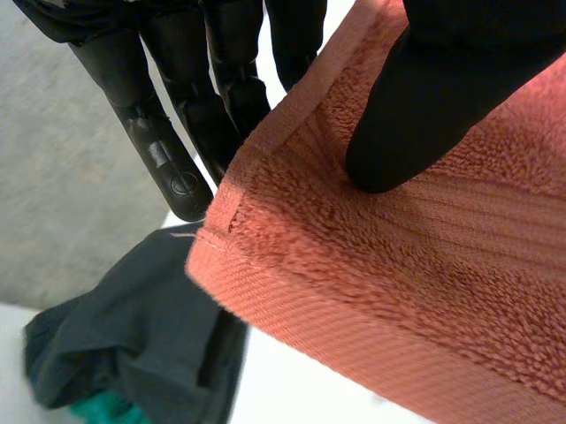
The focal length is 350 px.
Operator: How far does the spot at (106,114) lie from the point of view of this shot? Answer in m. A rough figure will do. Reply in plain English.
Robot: The camera is separated from the spot at (106,114) by 0.60 m.
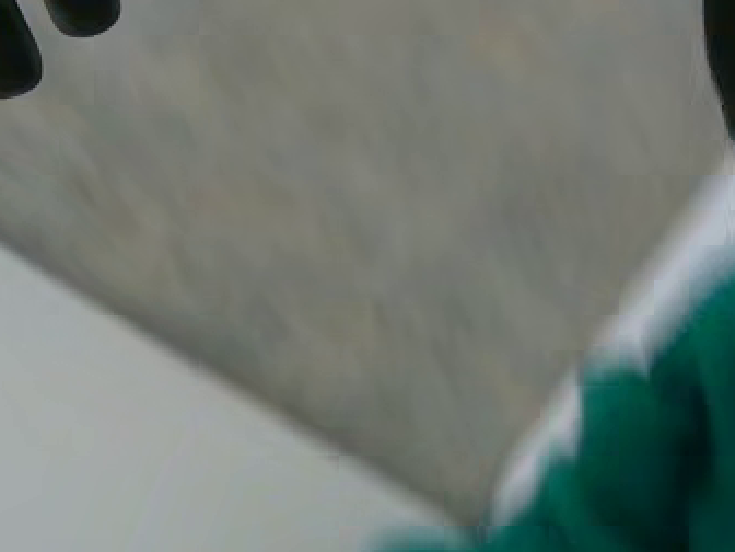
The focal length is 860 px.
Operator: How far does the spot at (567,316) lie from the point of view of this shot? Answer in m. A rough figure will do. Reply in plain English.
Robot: The camera is separated from the spot at (567,316) by 0.51 m.
